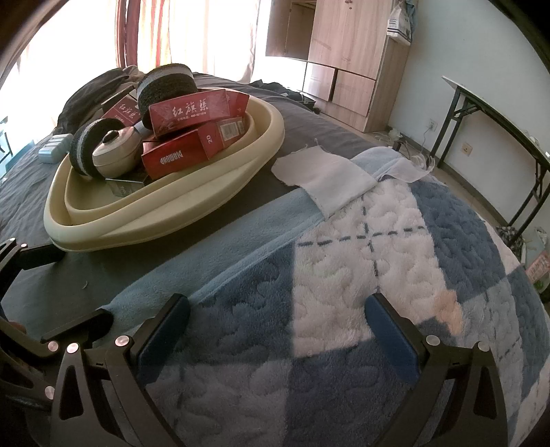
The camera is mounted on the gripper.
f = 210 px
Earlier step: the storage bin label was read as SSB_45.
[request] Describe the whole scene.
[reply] A wide-angle view shows a room with a large surface covered in dark fabric and a blue and white checked quilt. A cream tub filled with red boxes and other items sits on the left, with dark gripper fingers in the foreground. Behind are a wooden cabinet, a bright curtained area and a narrow table against a pale wall.
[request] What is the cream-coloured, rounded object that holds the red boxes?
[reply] A plastic basin
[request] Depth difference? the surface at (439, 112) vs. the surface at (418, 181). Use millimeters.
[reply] Roughly 931mm.
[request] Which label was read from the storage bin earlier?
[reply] The storage bin label was read as SSB_45.
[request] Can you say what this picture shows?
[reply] A gripper is positioned over a checked, quilted fabric on a bed-like surface, near a container of assorted items.
